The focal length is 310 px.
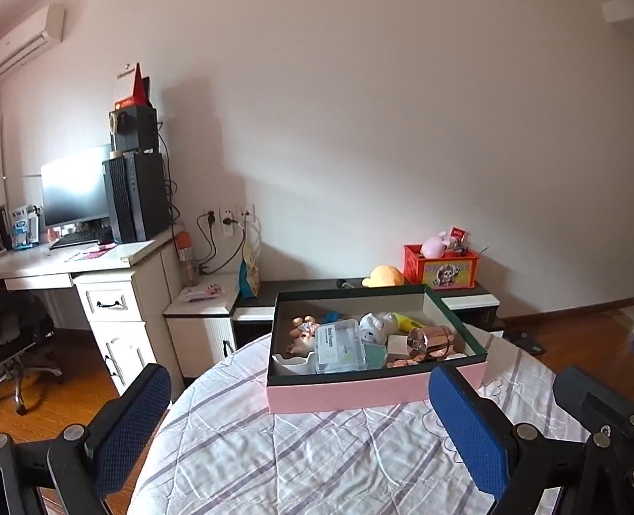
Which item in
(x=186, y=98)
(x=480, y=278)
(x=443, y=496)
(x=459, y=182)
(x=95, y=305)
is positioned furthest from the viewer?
(x=480, y=278)

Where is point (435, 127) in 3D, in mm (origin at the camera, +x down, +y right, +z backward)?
(-642, 586, -1364)

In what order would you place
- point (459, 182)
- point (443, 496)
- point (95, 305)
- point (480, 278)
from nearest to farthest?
point (443, 496), point (95, 305), point (459, 182), point (480, 278)

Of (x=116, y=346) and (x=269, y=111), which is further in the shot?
(x=269, y=111)

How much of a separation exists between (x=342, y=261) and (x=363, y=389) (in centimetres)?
120.5

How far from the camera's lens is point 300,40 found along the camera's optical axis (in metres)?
1.223

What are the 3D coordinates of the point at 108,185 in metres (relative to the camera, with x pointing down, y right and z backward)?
(-0.303, -0.826, -1.025)

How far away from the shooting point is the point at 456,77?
1.291 metres

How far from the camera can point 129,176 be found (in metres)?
1.035

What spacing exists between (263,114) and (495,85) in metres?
1.253

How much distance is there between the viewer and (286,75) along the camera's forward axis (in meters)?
1.271

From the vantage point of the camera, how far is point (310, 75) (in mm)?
1277

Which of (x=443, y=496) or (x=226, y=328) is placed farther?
(x=226, y=328)

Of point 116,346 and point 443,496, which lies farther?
point 116,346

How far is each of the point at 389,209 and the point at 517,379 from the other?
1.187 meters

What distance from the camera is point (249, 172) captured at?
1390mm

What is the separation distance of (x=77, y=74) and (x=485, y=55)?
2.271 metres

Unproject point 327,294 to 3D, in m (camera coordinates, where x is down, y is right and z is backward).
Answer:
(0.065, 0.019, -0.547)

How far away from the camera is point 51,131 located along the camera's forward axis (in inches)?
48.28

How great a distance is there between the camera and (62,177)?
1.171 metres

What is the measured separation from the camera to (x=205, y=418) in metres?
0.320

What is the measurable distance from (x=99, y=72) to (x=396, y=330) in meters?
1.870

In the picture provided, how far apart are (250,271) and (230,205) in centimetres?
33.6
